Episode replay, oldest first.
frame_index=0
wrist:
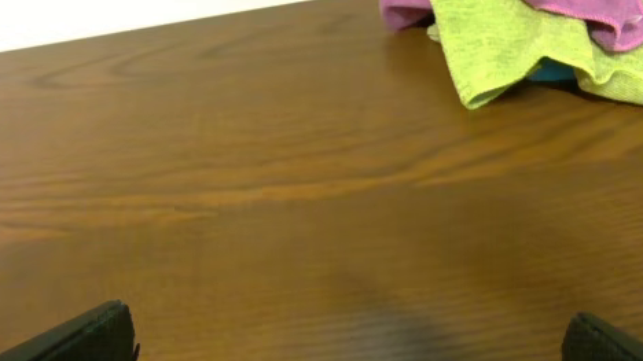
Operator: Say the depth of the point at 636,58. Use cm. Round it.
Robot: 33
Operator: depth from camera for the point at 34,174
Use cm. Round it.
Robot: 39
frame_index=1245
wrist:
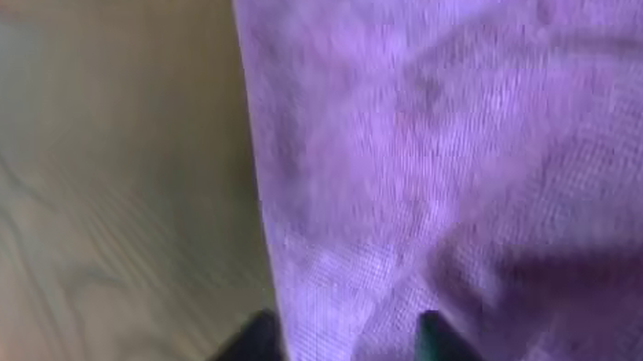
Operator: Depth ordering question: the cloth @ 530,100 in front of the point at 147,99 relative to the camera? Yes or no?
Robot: Yes.
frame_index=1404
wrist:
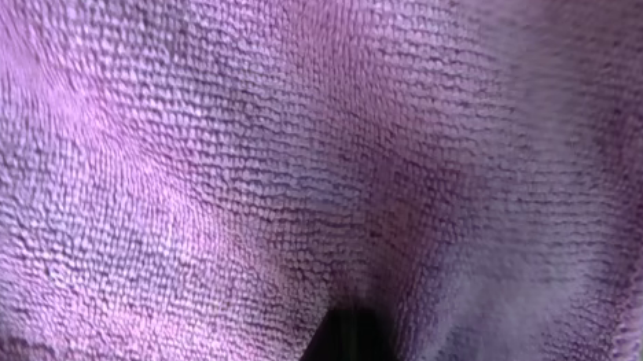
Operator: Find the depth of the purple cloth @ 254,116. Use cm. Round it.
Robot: 9
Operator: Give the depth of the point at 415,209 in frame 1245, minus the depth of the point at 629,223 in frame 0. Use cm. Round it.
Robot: -11
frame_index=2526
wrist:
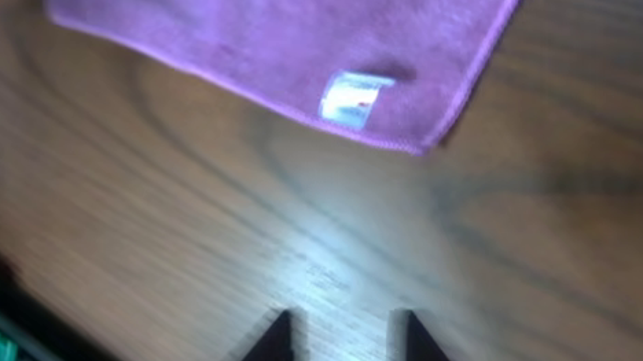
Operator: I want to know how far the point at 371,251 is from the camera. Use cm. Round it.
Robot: 20
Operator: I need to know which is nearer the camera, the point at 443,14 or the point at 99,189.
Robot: point at 443,14
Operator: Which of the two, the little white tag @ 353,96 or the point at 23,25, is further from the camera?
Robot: point at 23,25
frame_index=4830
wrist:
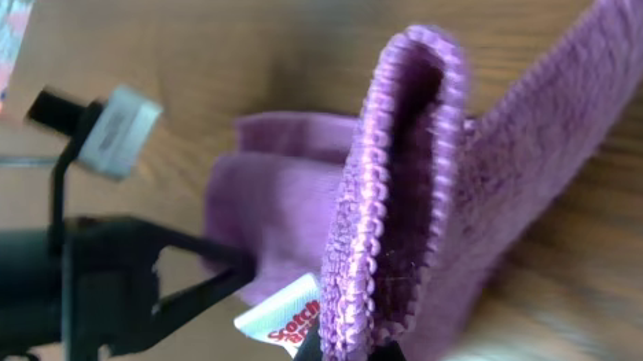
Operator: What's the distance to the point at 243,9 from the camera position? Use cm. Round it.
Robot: 34
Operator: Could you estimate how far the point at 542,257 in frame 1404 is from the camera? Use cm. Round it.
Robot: 9
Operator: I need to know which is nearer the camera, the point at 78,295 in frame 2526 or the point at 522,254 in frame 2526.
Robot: point at 522,254 in frame 2526
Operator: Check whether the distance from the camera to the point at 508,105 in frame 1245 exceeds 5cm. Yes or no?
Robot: Yes.
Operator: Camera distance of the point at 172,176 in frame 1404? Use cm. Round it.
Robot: 9
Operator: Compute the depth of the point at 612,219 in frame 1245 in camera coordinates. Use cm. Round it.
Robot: 10
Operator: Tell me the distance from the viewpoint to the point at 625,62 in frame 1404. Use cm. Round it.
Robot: 8
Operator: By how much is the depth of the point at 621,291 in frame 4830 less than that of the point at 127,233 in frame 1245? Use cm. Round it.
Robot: 13
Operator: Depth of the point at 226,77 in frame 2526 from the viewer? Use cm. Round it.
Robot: 22
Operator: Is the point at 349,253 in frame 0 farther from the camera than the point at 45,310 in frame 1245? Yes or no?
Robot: No.
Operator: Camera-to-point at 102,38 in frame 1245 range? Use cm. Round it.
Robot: 37
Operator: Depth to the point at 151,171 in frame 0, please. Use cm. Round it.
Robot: 36
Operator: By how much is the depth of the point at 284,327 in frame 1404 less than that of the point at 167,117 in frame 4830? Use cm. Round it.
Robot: 29
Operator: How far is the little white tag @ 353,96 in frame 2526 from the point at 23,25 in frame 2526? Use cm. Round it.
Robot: 24
